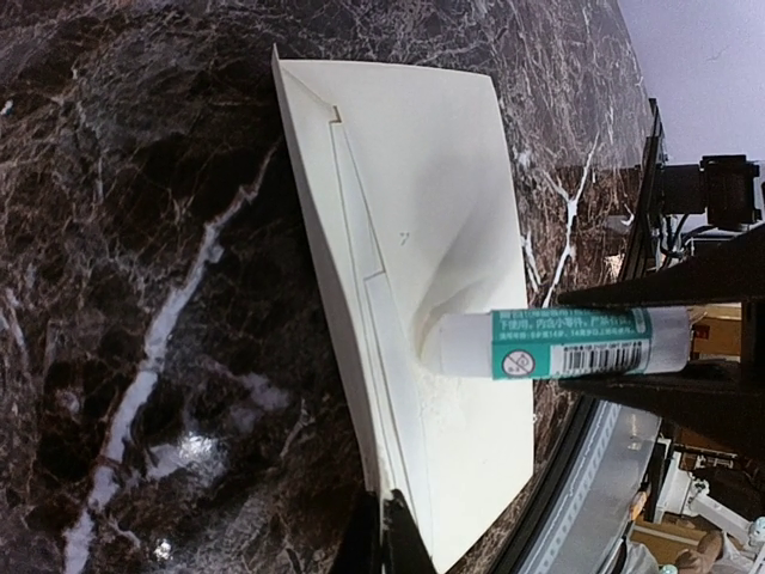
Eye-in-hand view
Tell me how the hand must move, in its own frame, to be at the teal-and-white glue stick at 562,341. (Unit: centimetres) Use a full sentence.
From the current fingertip position, the teal-and-white glue stick at 562,341 is reached by moving 5 centimeters right, 3 centimeters up and 3 centimeters forward.
The envelope: how far above or below the gripper axis, as the wrist camera sees it? (Unit: centimetres) Use a full sentence.
Looking through the wrist camera, the vertical separation between the gripper's forward line and the envelope is 7 centimeters up.
Would the envelope remain out ahead of the end effector after it moves 3.9 centimeters forward?
yes
